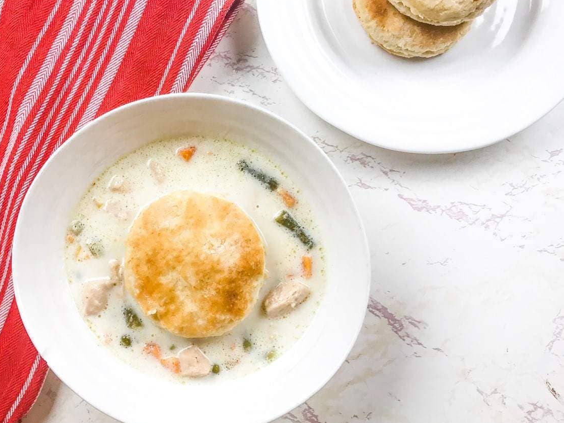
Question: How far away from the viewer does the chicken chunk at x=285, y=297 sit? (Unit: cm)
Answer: 40.3

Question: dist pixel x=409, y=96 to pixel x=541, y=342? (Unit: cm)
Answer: 15.7

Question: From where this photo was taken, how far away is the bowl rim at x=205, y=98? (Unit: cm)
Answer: 38.9

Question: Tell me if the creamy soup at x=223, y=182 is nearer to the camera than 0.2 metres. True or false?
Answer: false

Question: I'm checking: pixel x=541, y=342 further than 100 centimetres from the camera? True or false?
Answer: false

